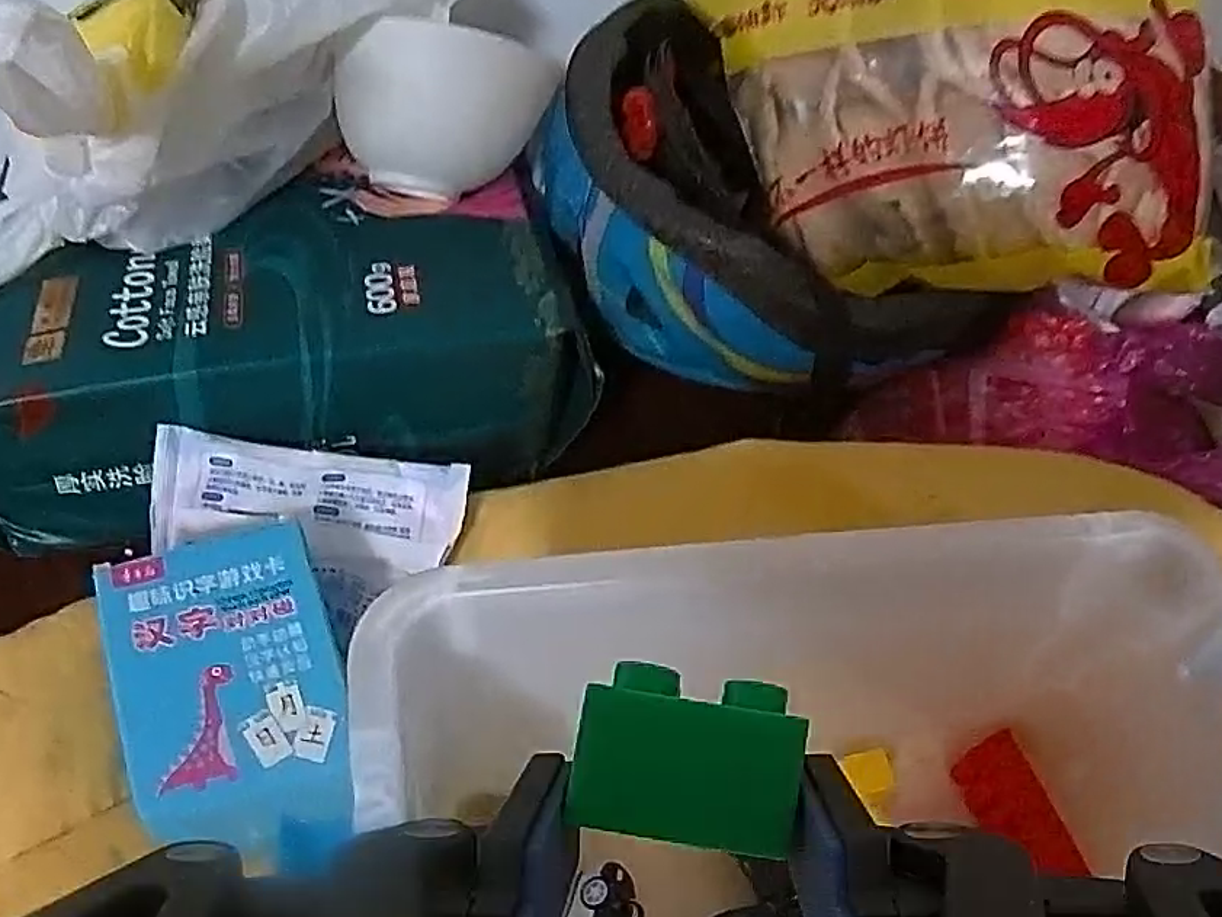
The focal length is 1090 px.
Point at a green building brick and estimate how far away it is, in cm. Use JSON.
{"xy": [686, 766], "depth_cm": 13.7}
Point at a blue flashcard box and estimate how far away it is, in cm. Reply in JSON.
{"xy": [225, 691], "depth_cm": 32.6}
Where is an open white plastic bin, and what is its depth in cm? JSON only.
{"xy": [770, 567], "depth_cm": 29.7}
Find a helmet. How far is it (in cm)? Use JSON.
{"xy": [712, 276], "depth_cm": 41.8}
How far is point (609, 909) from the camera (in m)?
0.347
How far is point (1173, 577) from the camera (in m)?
0.330
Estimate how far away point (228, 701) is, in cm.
32.4
